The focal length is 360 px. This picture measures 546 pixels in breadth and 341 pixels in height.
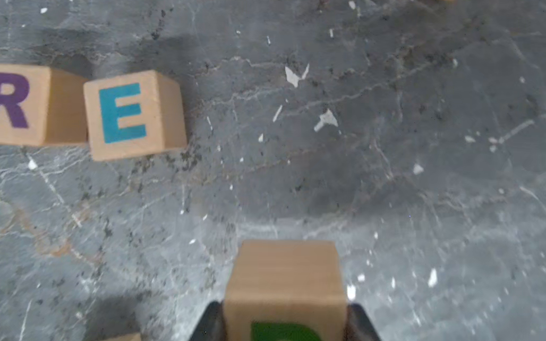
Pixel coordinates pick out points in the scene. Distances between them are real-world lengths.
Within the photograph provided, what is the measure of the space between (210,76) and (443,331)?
15.0cm

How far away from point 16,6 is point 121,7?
52 millimetres

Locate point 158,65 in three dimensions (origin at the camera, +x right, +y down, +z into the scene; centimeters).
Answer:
(-5.4, -4.7, 16.7)

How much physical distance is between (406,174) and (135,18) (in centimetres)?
14.4

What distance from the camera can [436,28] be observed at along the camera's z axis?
155mm

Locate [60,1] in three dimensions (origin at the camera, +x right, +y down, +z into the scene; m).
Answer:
(-0.102, -0.076, 0.169)

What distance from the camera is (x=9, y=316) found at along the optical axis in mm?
182

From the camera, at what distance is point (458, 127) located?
0.158 m

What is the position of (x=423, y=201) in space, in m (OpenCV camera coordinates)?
(0.069, 0.013, 0.162)

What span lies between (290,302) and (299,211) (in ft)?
0.258

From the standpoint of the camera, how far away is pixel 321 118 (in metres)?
0.163

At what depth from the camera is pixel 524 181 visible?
0.517 feet

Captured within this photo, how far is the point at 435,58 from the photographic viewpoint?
15.6cm

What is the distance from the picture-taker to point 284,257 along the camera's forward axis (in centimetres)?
10.9

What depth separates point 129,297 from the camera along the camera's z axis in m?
0.176

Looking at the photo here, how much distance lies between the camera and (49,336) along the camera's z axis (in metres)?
0.181

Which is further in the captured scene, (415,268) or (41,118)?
(415,268)

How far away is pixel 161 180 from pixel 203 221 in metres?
0.027

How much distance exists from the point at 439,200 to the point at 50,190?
0.180m
